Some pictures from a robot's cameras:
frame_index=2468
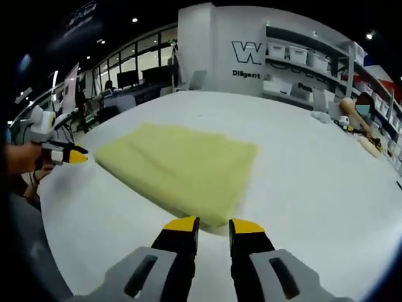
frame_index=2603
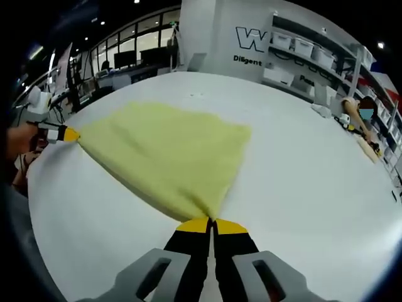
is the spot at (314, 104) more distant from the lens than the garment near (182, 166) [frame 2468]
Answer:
yep
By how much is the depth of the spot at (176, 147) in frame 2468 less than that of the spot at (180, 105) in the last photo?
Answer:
2.0 inches
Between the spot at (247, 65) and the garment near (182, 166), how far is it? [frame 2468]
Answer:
100.9 inches
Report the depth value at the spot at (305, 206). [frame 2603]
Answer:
5.6 inches
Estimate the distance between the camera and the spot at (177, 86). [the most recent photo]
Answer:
20.3 inches
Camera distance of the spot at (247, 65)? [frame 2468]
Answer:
77.1 inches
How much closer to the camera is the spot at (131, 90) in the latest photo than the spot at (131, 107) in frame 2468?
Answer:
52.8 inches
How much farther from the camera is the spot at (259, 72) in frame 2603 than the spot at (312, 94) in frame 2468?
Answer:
20.6 inches
